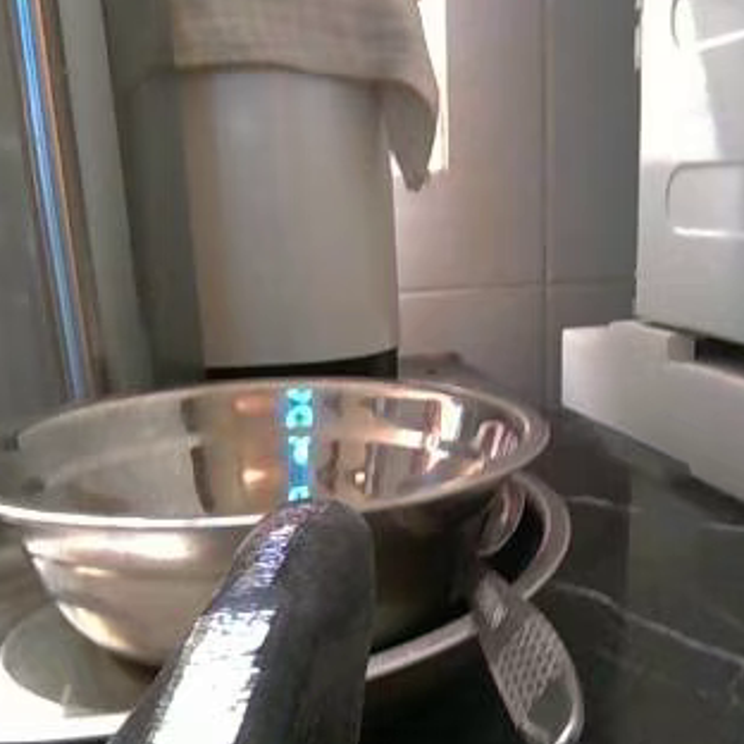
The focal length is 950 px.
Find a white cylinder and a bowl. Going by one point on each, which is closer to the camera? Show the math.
White cylinder: pixel (292, 196), depth: about 46.6 cm
Bowl: pixel (137, 563), depth: about 19.3 cm
Comparison: 19.3 < 46.6
Answer: bowl
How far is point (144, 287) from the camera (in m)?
0.366
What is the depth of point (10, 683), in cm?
22.9
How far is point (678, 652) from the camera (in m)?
0.243
